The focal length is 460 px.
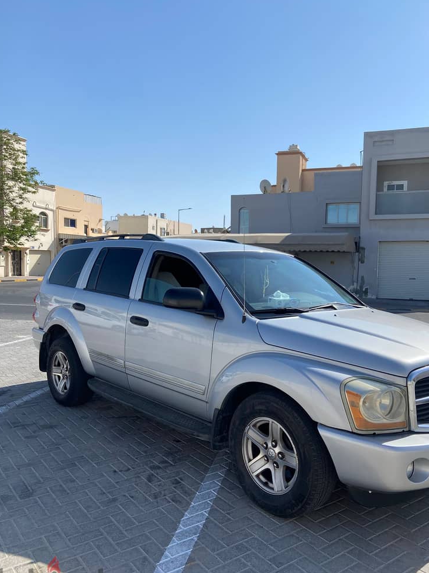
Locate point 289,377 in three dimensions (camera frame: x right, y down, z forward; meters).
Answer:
(0.46, 0.56, 2.86)

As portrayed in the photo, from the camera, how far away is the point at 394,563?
263cm

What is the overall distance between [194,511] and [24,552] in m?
1.07

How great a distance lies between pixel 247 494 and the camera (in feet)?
10.5

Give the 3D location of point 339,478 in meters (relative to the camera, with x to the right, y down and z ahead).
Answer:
(0.73, 1.12, 2.70)

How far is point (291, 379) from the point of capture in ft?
9.34

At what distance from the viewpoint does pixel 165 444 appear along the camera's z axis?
14.0 feet

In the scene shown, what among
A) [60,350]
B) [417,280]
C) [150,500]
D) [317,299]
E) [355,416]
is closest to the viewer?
[355,416]

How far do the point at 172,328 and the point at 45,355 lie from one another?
250cm

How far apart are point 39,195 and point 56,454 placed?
40313 mm

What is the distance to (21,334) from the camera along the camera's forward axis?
401 inches

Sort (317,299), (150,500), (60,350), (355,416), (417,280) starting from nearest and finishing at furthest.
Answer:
(355,416)
(150,500)
(317,299)
(60,350)
(417,280)

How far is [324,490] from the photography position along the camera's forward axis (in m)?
2.79

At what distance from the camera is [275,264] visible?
4238mm

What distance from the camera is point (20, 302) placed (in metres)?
17.7

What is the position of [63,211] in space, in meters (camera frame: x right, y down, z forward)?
(-14.29, -7.12, 44.12)

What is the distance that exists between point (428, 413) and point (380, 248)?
20472 mm

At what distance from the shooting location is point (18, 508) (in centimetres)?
316

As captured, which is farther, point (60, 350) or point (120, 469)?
point (60, 350)

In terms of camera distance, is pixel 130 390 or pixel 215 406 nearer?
pixel 215 406

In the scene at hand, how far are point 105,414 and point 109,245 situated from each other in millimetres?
1827

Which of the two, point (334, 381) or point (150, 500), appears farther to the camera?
point (150, 500)

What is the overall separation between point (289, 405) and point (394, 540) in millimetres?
1045
